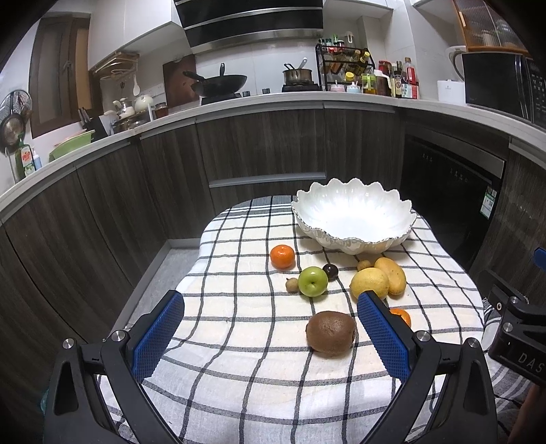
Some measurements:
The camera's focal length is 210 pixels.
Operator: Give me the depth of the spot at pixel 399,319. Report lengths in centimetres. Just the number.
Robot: 7
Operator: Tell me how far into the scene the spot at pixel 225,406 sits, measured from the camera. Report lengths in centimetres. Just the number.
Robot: 18
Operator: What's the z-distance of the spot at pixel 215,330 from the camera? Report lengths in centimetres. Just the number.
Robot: 29
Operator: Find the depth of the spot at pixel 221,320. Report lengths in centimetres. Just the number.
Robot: 30
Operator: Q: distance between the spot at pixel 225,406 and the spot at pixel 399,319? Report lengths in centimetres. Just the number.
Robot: 22
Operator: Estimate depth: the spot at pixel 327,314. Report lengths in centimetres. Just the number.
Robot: 24
